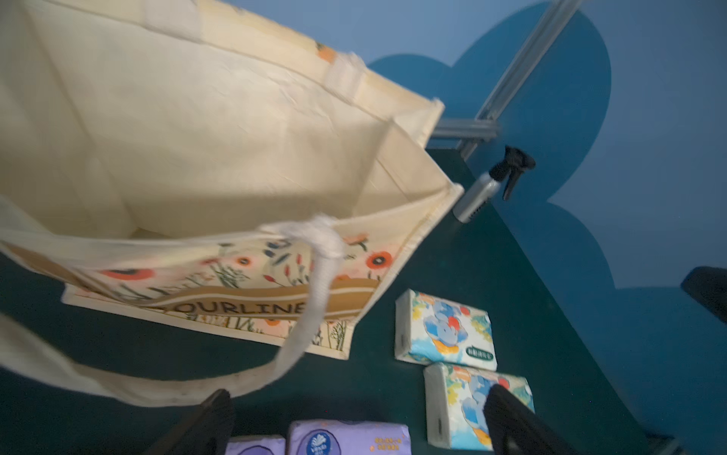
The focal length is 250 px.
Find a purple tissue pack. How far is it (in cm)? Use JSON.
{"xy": [314, 436], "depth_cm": 26.1}
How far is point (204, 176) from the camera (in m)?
0.302
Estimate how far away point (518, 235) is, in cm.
60.6
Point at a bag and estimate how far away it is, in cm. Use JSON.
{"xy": [190, 128], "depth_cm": 25.9}
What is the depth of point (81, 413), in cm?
26.0
